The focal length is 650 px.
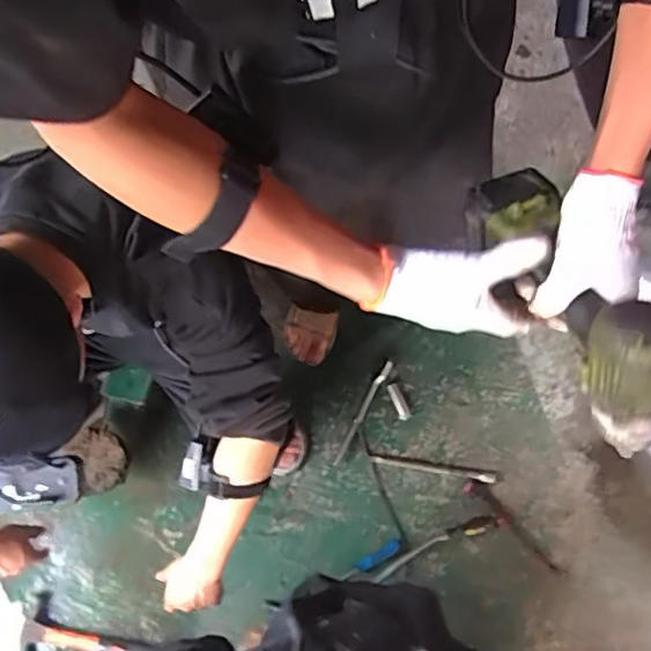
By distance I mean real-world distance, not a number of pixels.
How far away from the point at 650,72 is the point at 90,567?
1253 mm

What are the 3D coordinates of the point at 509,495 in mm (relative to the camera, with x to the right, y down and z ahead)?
(367, 338, 1295)

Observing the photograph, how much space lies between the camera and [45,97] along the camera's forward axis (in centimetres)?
31.4

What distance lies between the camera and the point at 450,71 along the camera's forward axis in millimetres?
540

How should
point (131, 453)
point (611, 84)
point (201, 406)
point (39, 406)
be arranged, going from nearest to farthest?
point (611, 84) → point (39, 406) → point (201, 406) → point (131, 453)

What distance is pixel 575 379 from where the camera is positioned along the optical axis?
132.7 cm

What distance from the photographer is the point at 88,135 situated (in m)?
0.367

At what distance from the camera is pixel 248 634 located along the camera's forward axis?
1.208 metres

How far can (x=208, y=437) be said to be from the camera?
0.882 meters

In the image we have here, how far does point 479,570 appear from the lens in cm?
127.6

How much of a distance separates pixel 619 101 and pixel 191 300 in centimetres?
48.8

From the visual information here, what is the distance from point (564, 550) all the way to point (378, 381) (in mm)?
484

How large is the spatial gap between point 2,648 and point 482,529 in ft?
3.091

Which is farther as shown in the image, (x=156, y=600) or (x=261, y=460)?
(x=156, y=600)

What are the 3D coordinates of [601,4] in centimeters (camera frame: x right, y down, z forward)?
(19.9, -23.1, 45.6)

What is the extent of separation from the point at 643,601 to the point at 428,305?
100.4 centimetres

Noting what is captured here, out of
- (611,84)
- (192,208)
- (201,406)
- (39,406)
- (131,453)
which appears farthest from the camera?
(131,453)

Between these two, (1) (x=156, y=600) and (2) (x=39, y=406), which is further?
(1) (x=156, y=600)

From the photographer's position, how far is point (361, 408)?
4.322ft

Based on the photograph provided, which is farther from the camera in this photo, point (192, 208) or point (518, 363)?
point (518, 363)

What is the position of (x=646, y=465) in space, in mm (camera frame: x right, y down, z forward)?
(597, 260, 1192)

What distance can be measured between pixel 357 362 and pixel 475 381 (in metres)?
0.246

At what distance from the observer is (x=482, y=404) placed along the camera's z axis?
4.361ft
